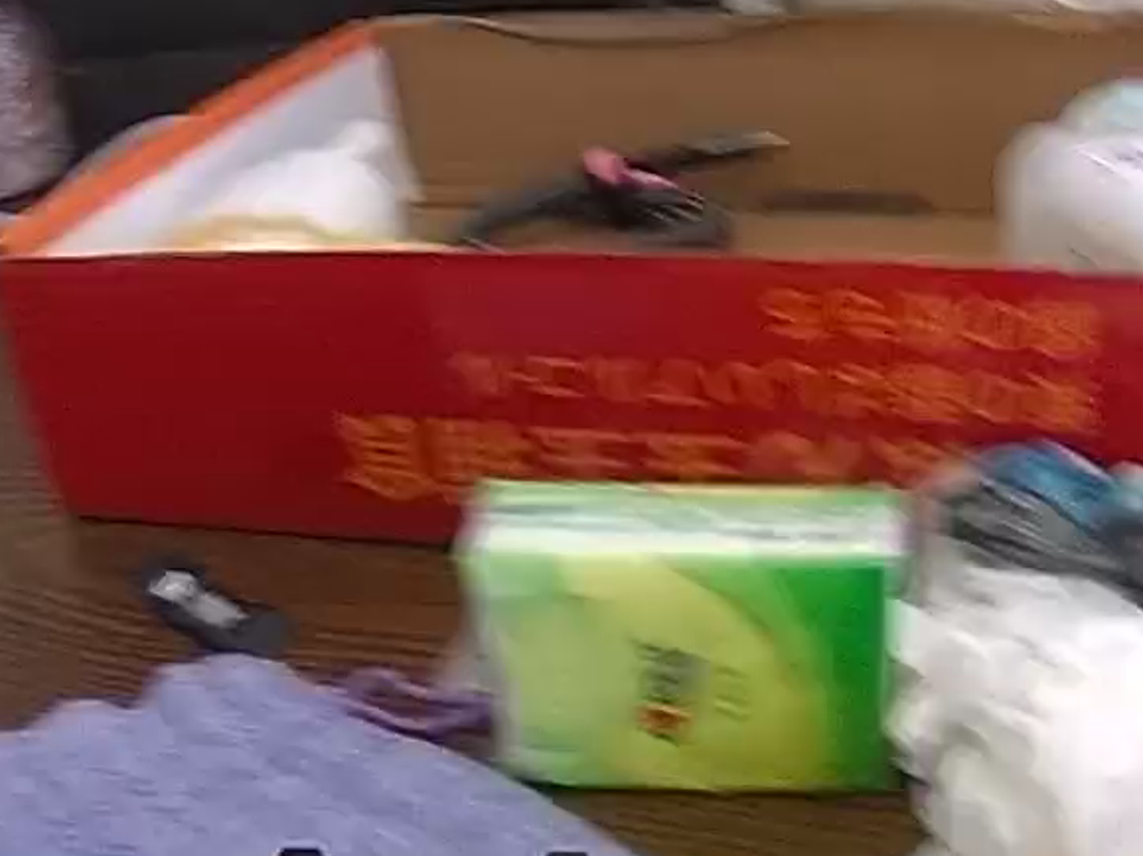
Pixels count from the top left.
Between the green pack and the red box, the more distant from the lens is the red box.
